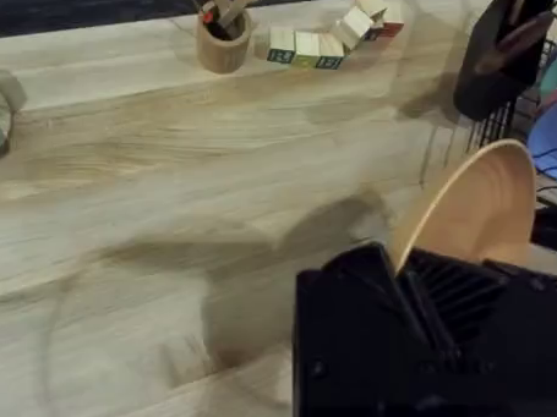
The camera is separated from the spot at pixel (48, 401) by 43.1cm.
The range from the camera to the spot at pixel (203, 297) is 48.0cm.
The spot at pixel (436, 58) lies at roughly 61.2cm from the camera.
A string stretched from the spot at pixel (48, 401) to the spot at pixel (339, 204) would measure 36.7cm.
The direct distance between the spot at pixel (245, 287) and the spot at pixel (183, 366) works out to 10.3cm.
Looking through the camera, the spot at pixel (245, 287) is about 49.1cm away.
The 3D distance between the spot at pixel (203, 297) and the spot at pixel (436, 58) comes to 44.5cm.
